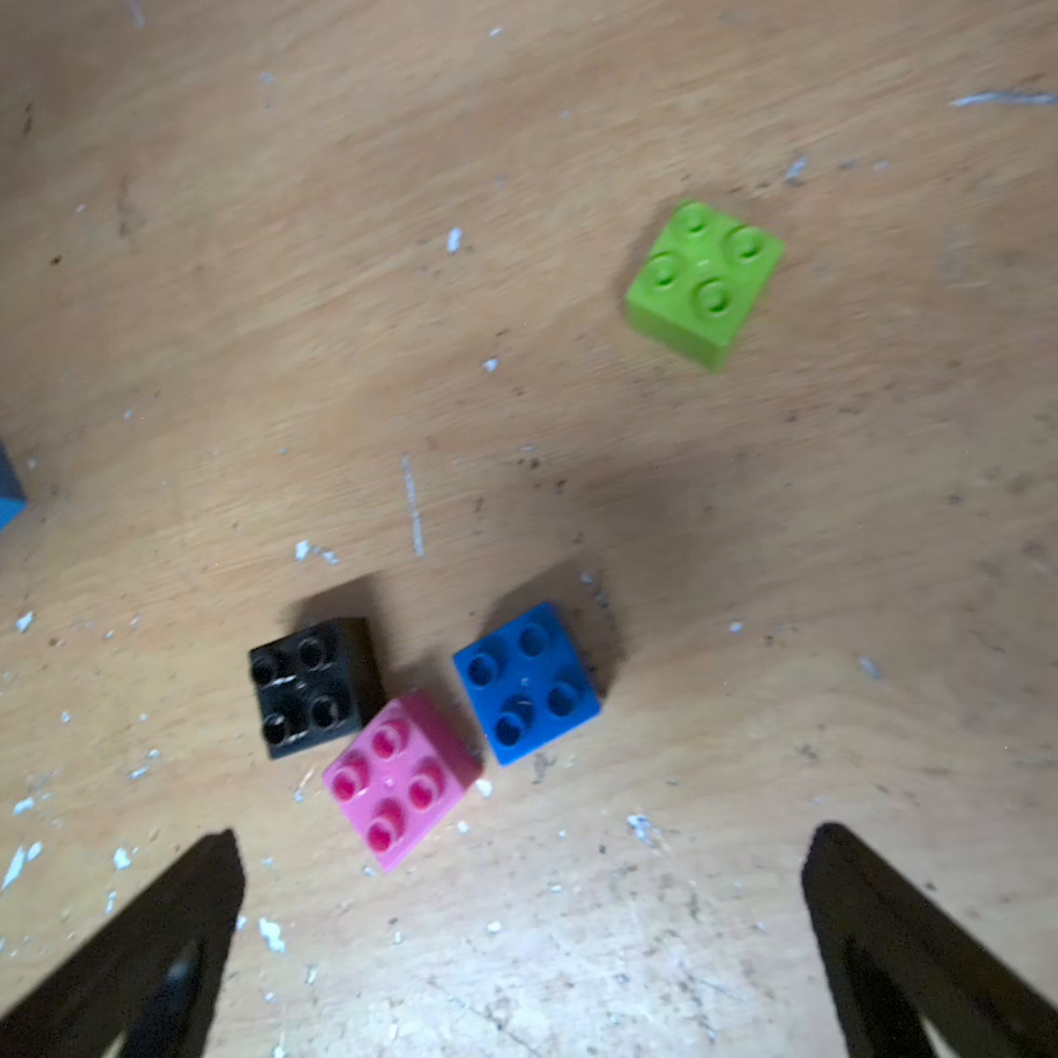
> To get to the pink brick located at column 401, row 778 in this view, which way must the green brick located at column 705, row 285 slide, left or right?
left
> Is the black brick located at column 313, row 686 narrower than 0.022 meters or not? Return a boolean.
false
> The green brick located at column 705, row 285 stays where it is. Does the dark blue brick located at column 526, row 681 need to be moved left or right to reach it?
right
